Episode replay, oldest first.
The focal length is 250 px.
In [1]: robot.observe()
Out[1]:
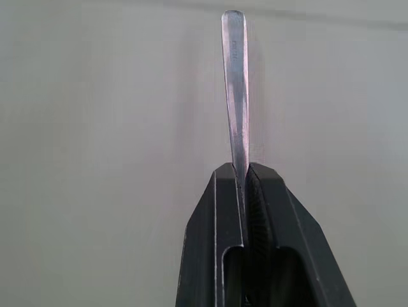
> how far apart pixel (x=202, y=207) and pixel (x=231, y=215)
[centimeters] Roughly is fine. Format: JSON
{"result_cm": 1}
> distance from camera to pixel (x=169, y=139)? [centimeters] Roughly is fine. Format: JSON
{"result_cm": 12}
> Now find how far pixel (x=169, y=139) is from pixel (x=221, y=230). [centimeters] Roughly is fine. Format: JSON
{"result_cm": 7}
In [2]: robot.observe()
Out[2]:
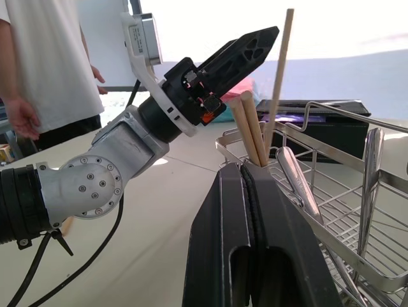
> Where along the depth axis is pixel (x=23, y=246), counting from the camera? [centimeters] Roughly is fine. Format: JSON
{"result_cm": 21}
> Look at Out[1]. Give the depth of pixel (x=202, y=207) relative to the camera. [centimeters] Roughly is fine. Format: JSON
{"result_cm": 7}
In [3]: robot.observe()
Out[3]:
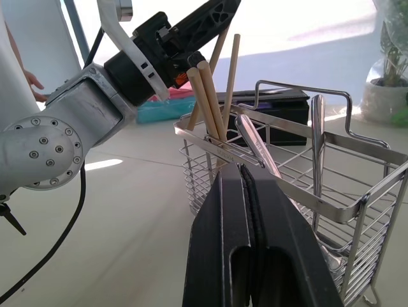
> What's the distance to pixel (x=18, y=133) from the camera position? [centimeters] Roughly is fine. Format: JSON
{"result_cm": 18}
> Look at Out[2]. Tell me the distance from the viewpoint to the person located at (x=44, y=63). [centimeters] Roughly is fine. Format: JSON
{"result_cm": 94}
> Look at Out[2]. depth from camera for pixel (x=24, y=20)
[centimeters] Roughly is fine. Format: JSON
{"result_cm": 89}
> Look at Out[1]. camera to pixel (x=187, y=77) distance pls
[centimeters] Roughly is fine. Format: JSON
{"result_cm": 13}
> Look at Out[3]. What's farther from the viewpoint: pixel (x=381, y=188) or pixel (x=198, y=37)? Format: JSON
{"result": "pixel (x=198, y=37)"}
